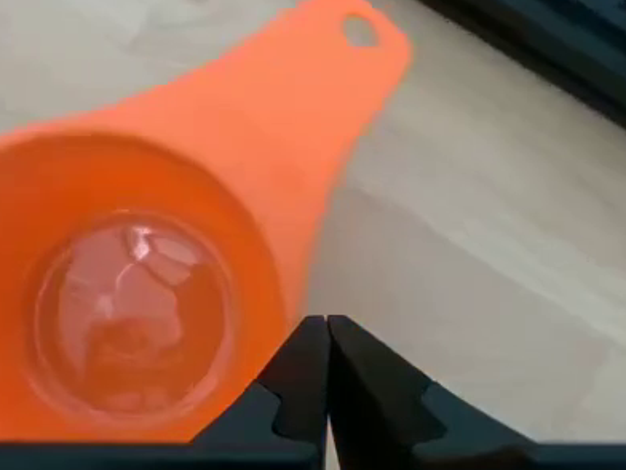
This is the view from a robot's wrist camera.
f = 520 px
Need depth of pixel 18,99 from the camera.
(A) 146 millimeters
(B) 272 millimeters

A

Pixel 114,437 or pixel 272,384: which one is nearer the camera?
(A) pixel 114,437
(B) pixel 272,384

B

Less than 30 millimeters between the lens and pixel 230,434?
(A) Yes
(B) No

B

Estimate depth: pixel 567,283.
(A) 162 millimeters
(B) 74 millimeters
(C) 34 millimeters
(D) 15 millimeters

A

What's the distance from my viewpoint to pixel 174,56?
(A) 85 millimeters
(B) 47 millimeters
(C) 153 millimeters

C

Find the distance between pixel 50,178 and the camera.
(A) 118 millimeters
(B) 74 millimeters

A

Distance between pixel 567,283 and pixel 272,384 please
(A) 122 millimeters
(B) 57 millimeters
(C) 261 millimeters
(D) 27 millimeters

A

